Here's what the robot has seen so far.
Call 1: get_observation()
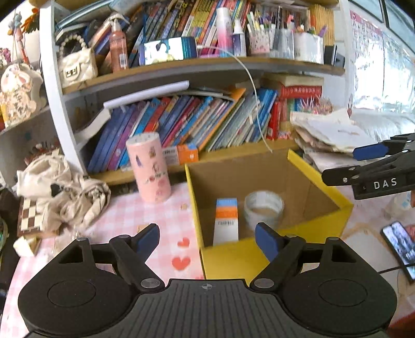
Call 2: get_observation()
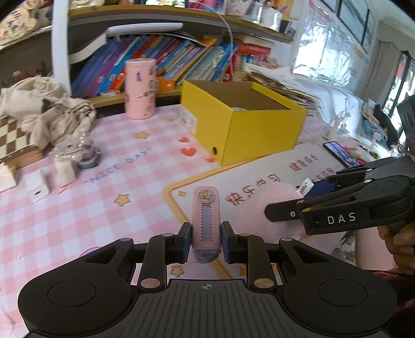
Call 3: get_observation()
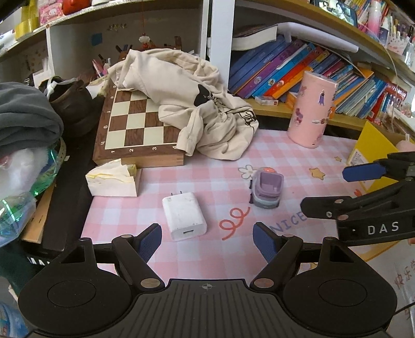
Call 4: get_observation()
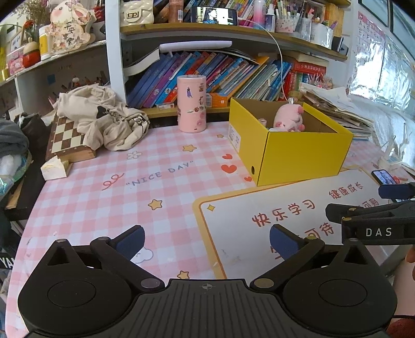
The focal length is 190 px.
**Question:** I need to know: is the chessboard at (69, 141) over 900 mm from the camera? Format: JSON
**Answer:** {"estimate": false}

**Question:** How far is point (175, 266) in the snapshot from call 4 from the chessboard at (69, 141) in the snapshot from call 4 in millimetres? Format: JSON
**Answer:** {"estimate_mm": 427}

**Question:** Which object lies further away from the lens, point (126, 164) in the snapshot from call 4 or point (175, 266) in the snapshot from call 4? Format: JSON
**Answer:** {"estimate": "point (126, 164) in the snapshot from call 4"}

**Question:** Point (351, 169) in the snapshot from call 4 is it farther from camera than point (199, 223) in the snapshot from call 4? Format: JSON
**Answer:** {"estimate": true}

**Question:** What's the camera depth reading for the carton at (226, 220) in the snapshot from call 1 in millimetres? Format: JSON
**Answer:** {"estimate_mm": 336}

